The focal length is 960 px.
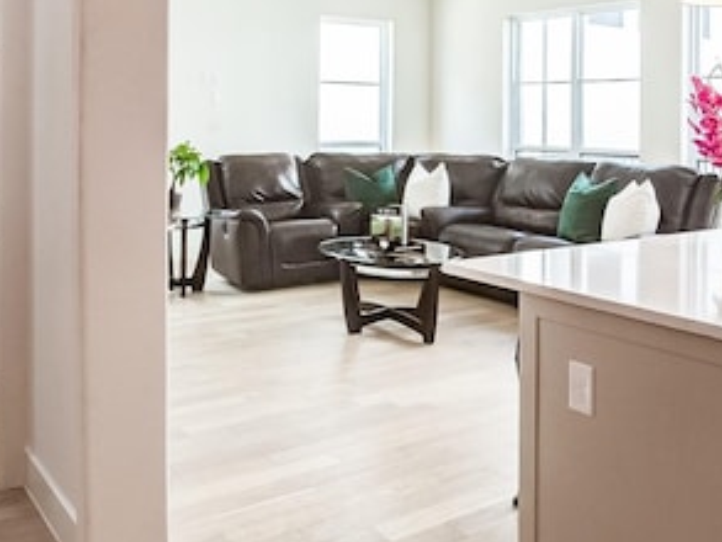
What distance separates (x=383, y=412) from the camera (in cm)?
420

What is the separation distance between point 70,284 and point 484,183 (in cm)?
591

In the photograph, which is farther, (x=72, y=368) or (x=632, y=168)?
(x=632, y=168)

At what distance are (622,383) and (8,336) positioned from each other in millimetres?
2278

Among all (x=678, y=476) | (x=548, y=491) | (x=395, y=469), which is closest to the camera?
(x=678, y=476)

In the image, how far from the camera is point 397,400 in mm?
4386

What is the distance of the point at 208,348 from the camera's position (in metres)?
5.55

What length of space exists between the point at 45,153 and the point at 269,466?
1.34 metres

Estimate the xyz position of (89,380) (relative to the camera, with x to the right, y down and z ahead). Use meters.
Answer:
(-0.62, 0.26, 2.34)

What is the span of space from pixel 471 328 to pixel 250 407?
1.98 metres

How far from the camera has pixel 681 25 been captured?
274 inches

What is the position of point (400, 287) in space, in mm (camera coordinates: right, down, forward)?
(307, 122, 7175)

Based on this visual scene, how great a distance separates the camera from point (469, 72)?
9.20 meters

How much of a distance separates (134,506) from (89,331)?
0.46m

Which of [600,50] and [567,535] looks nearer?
[567,535]

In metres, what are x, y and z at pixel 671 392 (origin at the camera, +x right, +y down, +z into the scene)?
(0.63, 0.25, 1.87)

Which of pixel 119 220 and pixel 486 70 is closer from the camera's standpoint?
pixel 119 220

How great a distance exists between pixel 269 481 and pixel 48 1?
1689 millimetres

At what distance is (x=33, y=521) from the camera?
10.4ft

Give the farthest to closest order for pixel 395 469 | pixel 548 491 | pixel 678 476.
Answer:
pixel 395 469, pixel 548 491, pixel 678 476

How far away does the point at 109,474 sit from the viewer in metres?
2.39

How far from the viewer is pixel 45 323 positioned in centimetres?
310

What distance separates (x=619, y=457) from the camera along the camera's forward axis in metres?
2.01
